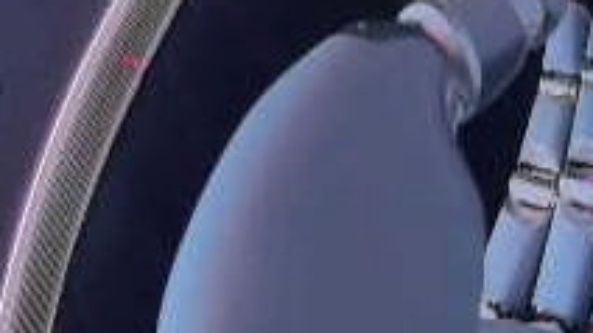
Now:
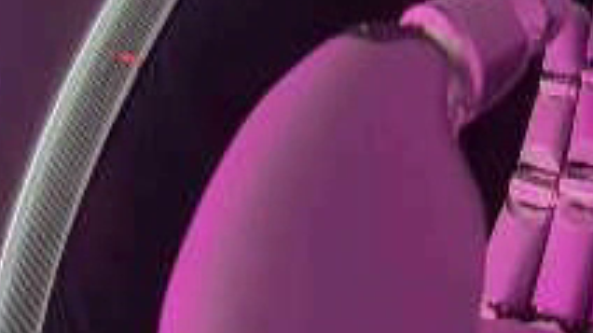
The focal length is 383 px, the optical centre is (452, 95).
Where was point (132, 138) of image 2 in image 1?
[137, 142]
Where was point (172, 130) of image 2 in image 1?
[176, 132]
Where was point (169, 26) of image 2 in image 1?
[172, 29]
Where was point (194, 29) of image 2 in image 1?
[197, 31]
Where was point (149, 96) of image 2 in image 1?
[153, 99]
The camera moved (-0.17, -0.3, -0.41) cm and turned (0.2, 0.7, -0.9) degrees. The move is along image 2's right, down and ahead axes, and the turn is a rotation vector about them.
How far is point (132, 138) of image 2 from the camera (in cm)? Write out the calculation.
Same point in image 1: (137, 142)
Lens distortion: too large to triangulate
Depth by eye ≈ 105.4 cm
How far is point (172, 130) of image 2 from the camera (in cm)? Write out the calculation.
Same point in image 1: (176, 132)
Lens distortion: too large to triangulate
Depth by eye ≈ 97.5 cm
